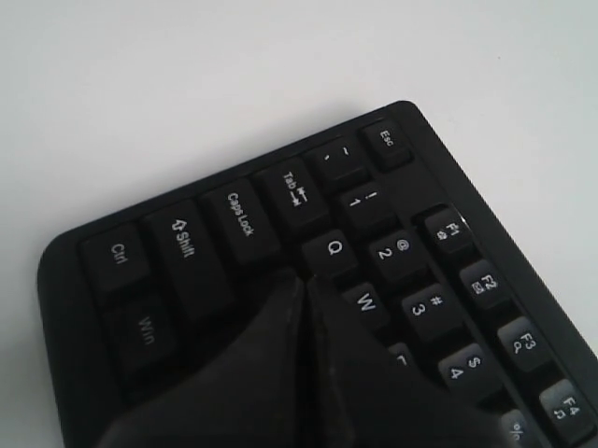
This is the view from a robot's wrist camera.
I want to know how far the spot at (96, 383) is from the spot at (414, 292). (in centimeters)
about 9.4 centimeters
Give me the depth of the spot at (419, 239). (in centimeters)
about 14.9 centimeters
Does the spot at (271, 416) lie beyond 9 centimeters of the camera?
nope
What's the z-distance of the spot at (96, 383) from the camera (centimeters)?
about 12.7 centimeters
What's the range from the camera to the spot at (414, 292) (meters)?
about 0.139 meters
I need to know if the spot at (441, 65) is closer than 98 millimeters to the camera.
nope
